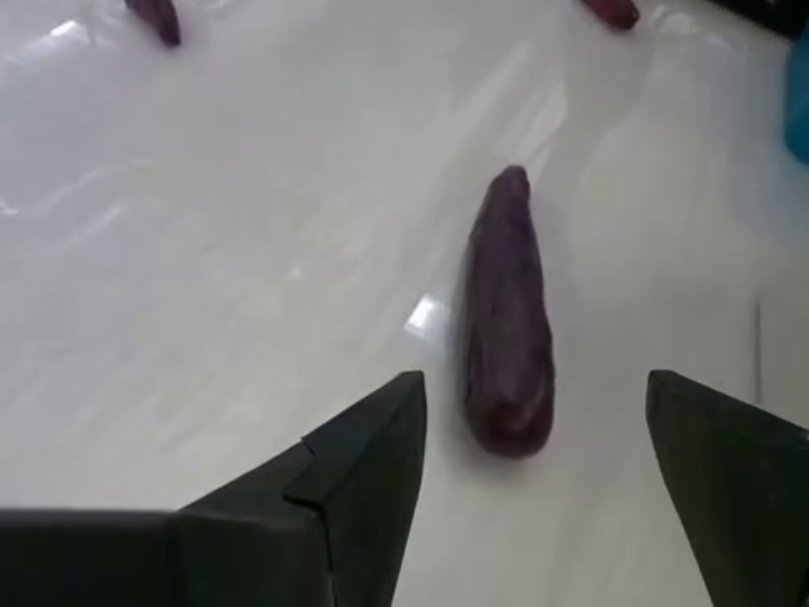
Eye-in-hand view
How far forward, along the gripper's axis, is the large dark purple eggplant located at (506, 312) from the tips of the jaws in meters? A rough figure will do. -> 0.10
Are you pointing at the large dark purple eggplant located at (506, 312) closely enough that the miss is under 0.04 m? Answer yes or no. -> yes
